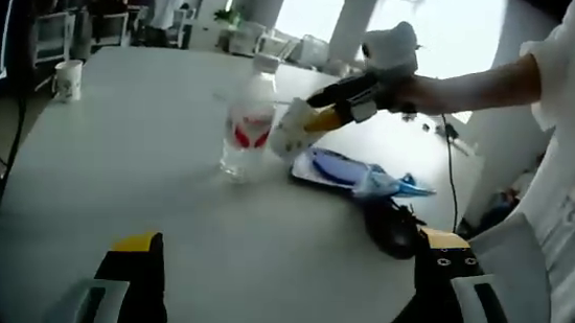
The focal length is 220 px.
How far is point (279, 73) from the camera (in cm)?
102.9
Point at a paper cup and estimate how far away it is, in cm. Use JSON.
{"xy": [288, 141], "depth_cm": 31.5}
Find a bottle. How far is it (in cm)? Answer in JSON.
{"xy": [251, 115], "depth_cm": 25.6}
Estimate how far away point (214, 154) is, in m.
0.351
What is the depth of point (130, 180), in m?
0.239
